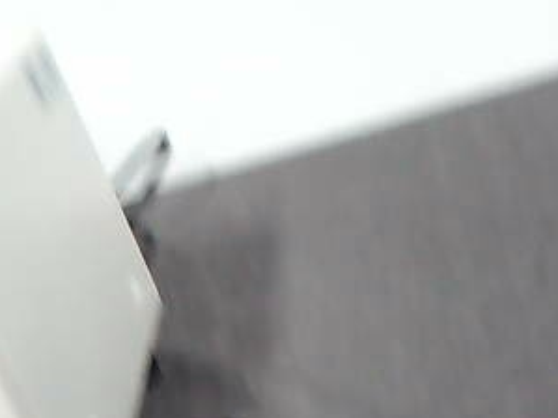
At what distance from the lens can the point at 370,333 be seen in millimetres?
472

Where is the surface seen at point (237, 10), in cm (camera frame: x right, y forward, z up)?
(-3.4, 69.7, 16.3)

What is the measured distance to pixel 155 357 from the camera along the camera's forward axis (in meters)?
0.516

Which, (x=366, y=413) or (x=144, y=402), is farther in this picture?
(x=144, y=402)

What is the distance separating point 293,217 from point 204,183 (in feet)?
0.482

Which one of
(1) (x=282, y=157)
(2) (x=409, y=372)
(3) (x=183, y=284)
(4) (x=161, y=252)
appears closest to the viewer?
(2) (x=409, y=372)

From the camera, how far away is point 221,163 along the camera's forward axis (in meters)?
0.756

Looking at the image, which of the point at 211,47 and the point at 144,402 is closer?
the point at 144,402

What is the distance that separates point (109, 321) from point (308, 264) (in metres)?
0.184

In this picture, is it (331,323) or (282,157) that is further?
(282,157)

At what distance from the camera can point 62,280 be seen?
37.3 centimetres

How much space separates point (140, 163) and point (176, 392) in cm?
30.1

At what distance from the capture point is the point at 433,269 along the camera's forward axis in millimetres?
512

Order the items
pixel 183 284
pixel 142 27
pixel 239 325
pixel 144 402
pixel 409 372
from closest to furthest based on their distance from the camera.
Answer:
pixel 409 372
pixel 144 402
pixel 239 325
pixel 183 284
pixel 142 27

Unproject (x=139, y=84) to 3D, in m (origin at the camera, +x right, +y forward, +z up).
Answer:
(-0.121, 0.725, 0.108)

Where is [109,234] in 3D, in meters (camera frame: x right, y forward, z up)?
(-0.094, 0.458, -0.014)

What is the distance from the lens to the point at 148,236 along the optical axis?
2.190 ft

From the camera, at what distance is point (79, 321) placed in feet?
1.243

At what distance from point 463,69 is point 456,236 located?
0.225 metres

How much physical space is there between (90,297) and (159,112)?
0.357m

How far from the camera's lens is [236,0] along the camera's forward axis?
0.695 meters

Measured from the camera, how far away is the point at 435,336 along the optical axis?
452 millimetres

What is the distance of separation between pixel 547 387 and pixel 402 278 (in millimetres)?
134
